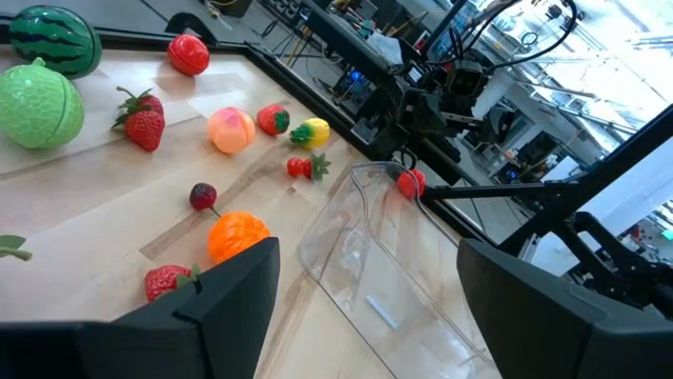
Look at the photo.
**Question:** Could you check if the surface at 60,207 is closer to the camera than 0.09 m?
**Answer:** no

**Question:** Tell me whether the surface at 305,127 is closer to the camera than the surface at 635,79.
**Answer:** yes

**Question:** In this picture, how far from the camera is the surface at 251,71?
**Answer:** 0.525 m

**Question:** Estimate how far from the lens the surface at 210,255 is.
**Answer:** 0.244 m

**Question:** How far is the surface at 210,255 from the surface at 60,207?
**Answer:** 0.093 m

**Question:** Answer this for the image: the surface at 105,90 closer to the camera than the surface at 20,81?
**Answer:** no

